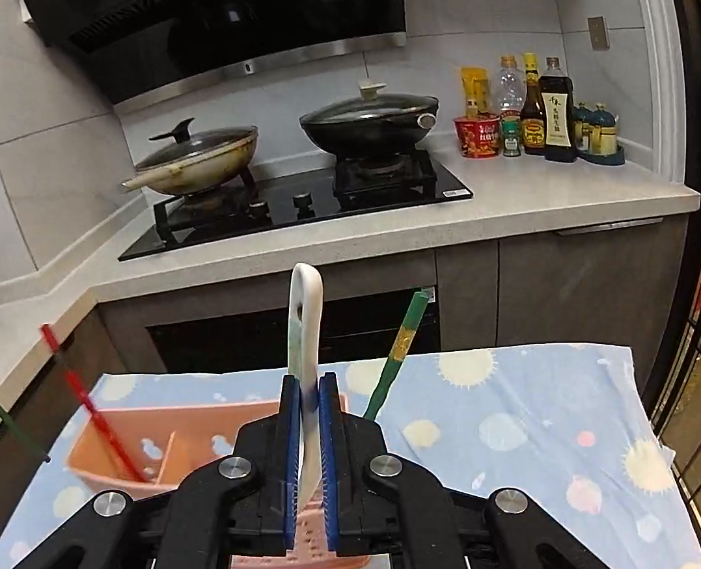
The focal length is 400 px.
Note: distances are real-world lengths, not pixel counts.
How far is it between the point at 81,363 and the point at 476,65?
4.177 feet

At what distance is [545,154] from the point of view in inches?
36.09

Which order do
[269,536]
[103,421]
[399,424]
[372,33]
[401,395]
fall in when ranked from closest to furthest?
[269,536], [103,421], [399,424], [401,395], [372,33]

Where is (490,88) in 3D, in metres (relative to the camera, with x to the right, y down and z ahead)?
(0.431, -0.584, 1.059)

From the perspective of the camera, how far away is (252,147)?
89.8cm

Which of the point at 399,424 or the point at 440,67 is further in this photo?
the point at 440,67

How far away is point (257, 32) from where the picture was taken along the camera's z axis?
0.900 m

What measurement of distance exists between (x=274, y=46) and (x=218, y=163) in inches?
16.07

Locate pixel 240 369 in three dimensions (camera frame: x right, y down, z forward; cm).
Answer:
(-22.9, 17.8, 81.5)

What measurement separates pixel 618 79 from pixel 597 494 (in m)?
1.013

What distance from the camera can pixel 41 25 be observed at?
2.005ft

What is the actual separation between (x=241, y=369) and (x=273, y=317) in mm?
159

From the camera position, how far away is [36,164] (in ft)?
2.276

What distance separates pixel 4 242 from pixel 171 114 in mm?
649

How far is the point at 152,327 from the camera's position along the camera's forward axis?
75.8 cm

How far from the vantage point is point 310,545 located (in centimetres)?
23.3

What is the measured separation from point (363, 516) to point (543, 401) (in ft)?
1.229

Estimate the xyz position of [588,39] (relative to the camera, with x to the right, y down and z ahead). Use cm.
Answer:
(70.3, -69.6, 85.1)

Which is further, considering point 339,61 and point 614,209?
point 339,61

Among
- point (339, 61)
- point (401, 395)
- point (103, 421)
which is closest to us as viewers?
point (103, 421)

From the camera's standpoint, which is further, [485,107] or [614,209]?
[485,107]

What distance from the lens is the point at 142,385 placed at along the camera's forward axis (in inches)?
18.63

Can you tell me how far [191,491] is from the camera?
0.061 metres
